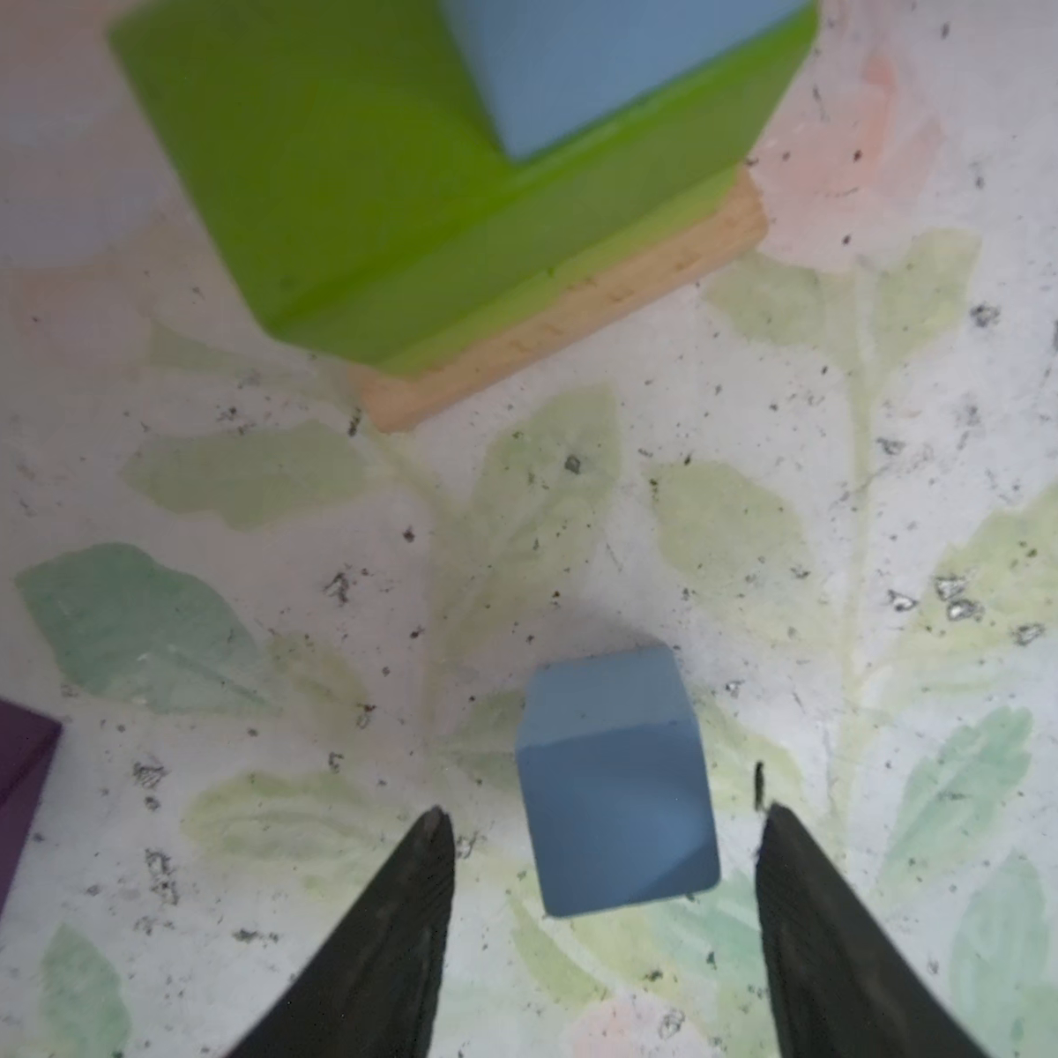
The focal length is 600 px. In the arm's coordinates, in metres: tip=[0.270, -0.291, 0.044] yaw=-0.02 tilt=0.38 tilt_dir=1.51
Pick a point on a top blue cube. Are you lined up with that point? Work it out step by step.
Top blue cube: at (562, 60)
Where the gripper would land: (603, 844)
Error right in the picture ≈ -0.004 m
Error up in the picture ≈ 0.091 m
Picture right, in the arm's axes = (cos(yaw), sin(yaw)) = (cos(-0.02), sin(-0.02)) = (1.000, -0.020)
Picture up, in the arm's axes = (-sin(yaw), cos(yaw)) = (0.020, 1.000)
Move = error right * picture right + error up * picture up = -0.004 * (1.000, -0.020) + 0.091 * (0.020, 1.000) = (-0.002, 0.091) m
New position = tip + move = (0.270, -0.291) + (-0.002, 0.091) = (0.268, -0.200) m
Length of the move = sqrt((-0.002)^2 + 0.091^2) = 0.091 m
Lined up (within 0.02 m)? 0.091 >= 0.02, so no
